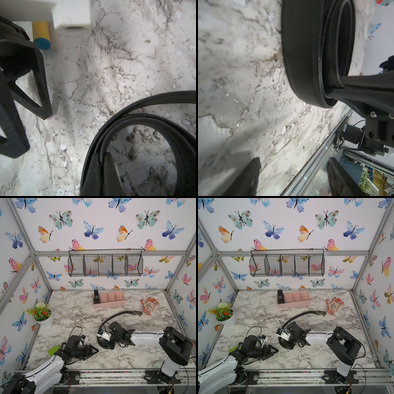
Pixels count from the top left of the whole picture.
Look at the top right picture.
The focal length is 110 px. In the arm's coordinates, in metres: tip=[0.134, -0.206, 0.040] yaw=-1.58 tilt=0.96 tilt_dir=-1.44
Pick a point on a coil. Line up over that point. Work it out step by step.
Coil: pixel (300, 59)
Going straight down, the gripper lands at: (268, 147)
Offset right in the image ≈ 0.023 m
Offset up in the image ≈ 0.078 m
Image right, in the arm's axes = (cos(yaw), sin(yaw)) = (cos(-1.58), sin(-1.58)) = (-0.009, -1.000)
Image up, in the arm's axes = (-sin(yaw), cos(yaw)) = (1.000, -0.009)
Move = offset right × image right + offset up × image up = 0.023 × (-0.009, -1.000) + 0.078 × (1.000, -0.009) = (0.078, -0.024) m
New position = tip + move = (0.134, -0.206) + (0.078, -0.024) = (0.212, -0.230) m
Length of the move = √(0.078² + (-0.024)²) = 0.082 m
Lined up before the move (within 0.02 m)? 0.082 ≥ 0.02, so no
